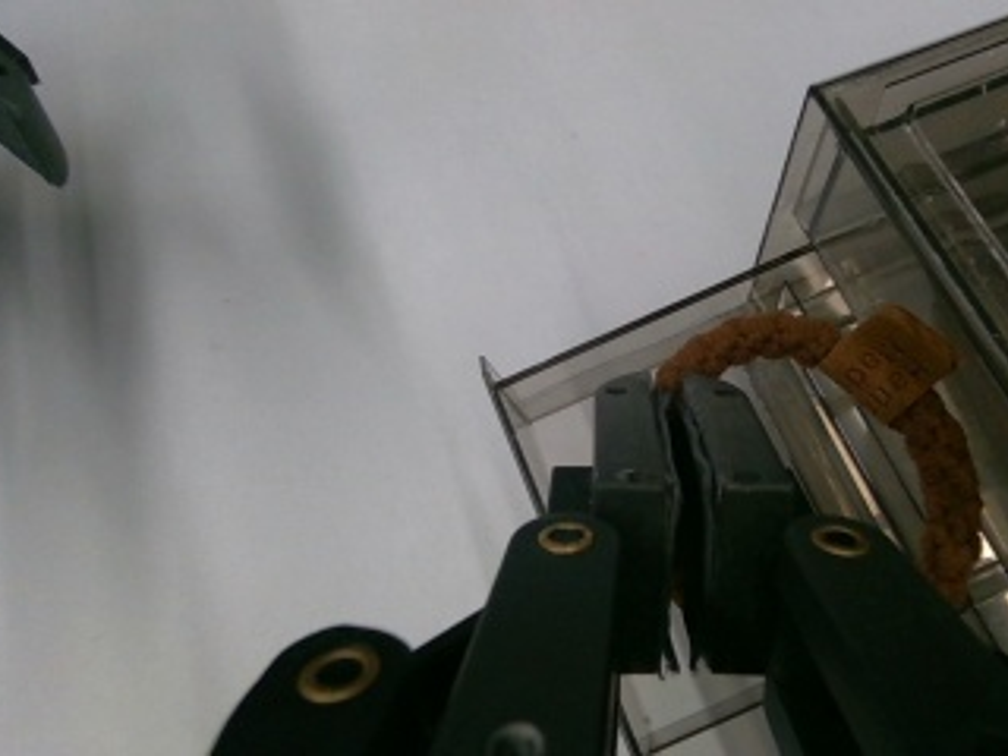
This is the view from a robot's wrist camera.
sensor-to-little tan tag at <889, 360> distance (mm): 86
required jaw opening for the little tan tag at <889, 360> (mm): 12
